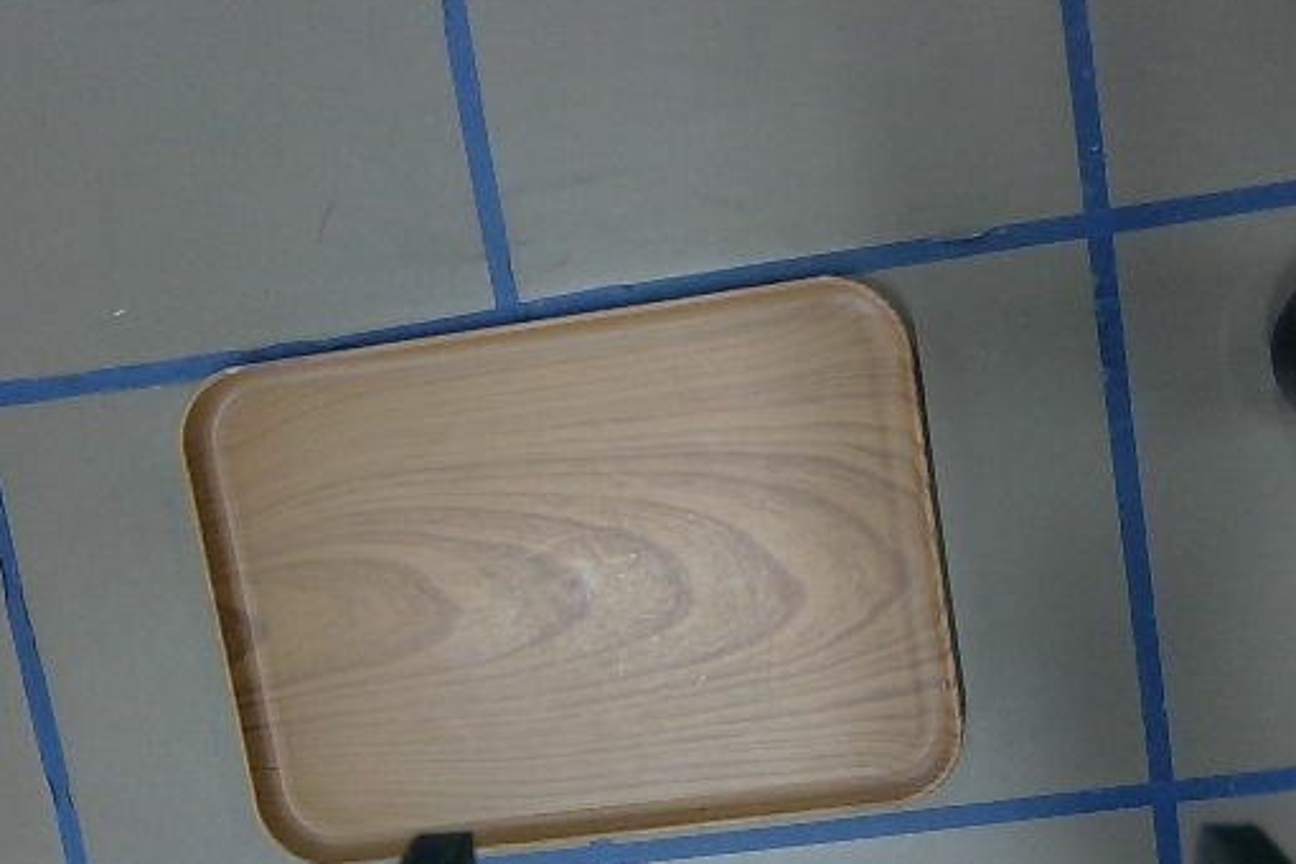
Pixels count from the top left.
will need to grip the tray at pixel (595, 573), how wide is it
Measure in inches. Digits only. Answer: 12.2
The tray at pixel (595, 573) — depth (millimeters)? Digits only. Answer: 500
